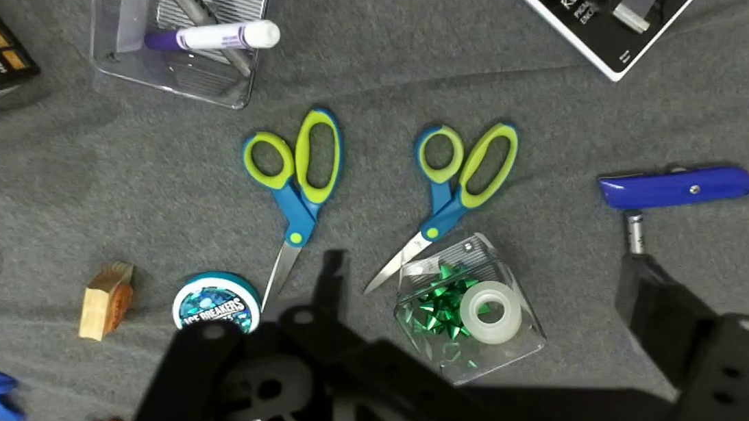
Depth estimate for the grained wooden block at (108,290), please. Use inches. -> Roughly 16.2 inches.
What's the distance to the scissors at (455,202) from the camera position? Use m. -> Roughly 0.441 metres.
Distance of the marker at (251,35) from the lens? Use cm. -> Roughly 29.3 centimetres.
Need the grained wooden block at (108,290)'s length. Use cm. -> Roughly 6.4 centimetres.
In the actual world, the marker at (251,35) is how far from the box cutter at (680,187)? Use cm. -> Roughly 38.0 centimetres.
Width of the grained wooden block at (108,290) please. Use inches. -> Roughly 1.6 inches.
